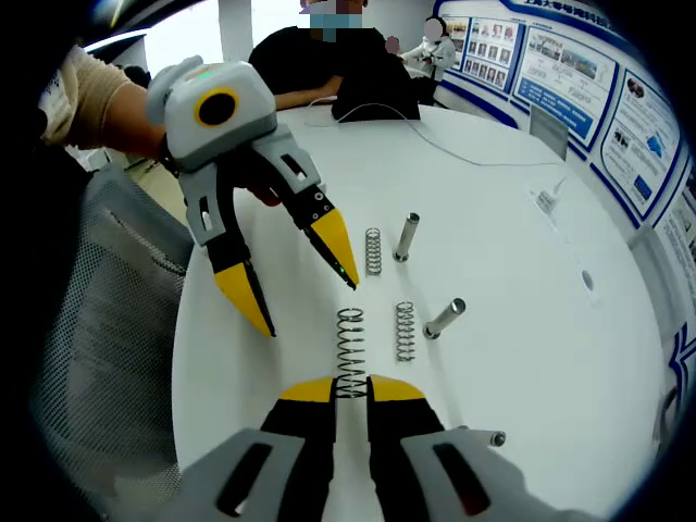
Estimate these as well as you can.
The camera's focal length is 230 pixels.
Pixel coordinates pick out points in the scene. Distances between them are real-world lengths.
Going straight from pixel x=473, y=365 to pixel x=236, y=389 covers 209 mm.
The straight-line distance between pixel x=467, y=156 and pixel x=467, y=382 is 429 mm.
Comparing pixel x=467, y=382 and pixel x=467, y=156, the more distant object is pixel x=467, y=156.
The direct distance between pixel x=371, y=311 and pixel x=518, y=262 works out to 210 mm.
